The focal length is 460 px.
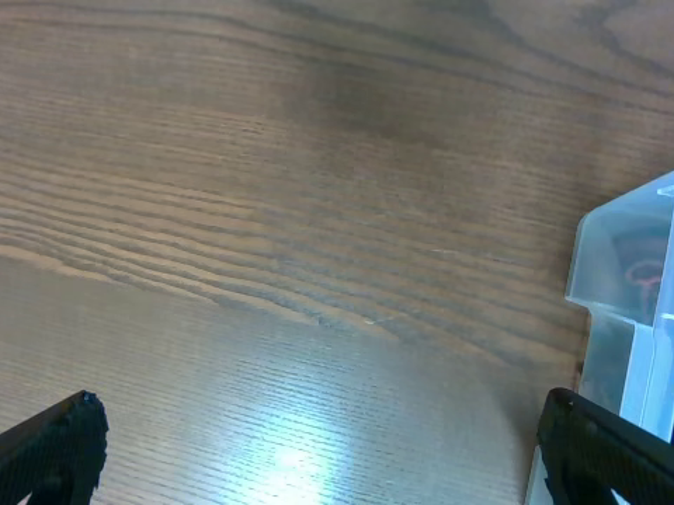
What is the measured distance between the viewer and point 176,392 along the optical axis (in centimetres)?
33.6

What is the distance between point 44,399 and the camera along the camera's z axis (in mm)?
340

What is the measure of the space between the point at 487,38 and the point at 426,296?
19.3cm

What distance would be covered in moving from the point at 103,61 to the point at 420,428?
1.217 feet

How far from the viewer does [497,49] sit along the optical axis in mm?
336

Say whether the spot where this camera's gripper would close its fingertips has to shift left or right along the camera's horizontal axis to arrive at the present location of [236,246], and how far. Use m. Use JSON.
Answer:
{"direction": "left", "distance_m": 0.069}

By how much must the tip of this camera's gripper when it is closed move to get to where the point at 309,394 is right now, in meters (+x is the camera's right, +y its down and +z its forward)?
(-0.014, 0.070, 0.237)

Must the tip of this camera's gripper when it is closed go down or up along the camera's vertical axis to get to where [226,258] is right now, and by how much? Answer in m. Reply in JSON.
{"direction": "up", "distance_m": 0.029}

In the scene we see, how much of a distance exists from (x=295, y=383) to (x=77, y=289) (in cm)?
18.4

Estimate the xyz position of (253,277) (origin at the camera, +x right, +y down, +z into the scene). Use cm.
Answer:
(-6.3, 1.8, 33.7)

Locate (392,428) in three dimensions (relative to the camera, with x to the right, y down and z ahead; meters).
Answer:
(0.039, 0.126, 0.328)

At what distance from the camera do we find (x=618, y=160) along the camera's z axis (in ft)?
1.081

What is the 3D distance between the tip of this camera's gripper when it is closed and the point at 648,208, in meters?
0.222

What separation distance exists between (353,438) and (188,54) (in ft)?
1.035

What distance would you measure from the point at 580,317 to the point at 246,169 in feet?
0.860

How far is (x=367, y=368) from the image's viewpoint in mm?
331

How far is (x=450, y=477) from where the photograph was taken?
1.066 ft

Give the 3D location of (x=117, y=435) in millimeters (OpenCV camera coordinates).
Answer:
(-168, 140, 337)

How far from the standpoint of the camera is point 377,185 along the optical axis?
1.102ft

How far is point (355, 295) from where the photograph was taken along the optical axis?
0.333 meters

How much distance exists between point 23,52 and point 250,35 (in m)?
0.189

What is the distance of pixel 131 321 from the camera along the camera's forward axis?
34.0cm
